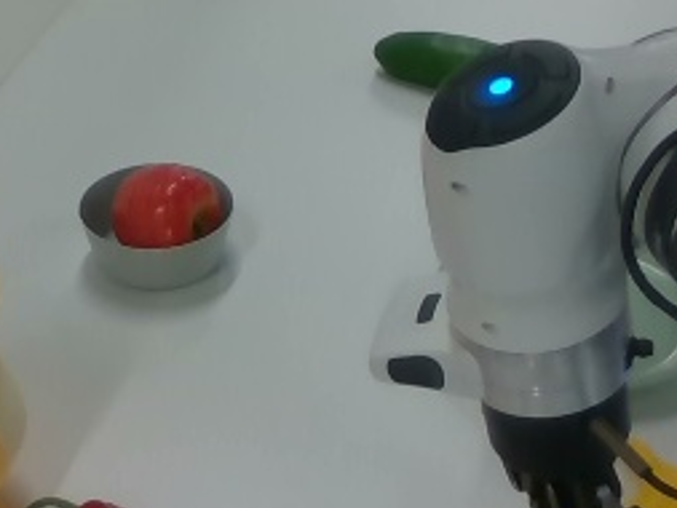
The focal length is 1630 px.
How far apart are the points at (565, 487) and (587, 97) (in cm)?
25.2
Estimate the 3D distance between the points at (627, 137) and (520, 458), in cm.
19.1
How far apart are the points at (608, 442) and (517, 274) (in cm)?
14.5
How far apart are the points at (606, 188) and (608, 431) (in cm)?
15.7
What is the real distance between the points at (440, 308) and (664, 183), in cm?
14.9
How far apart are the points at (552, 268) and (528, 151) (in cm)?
6.5
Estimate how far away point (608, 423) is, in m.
0.833
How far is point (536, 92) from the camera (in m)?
0.717
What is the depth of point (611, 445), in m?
0.843
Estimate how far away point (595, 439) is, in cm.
83.4
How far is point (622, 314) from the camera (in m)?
0.789
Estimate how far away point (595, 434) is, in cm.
83.2
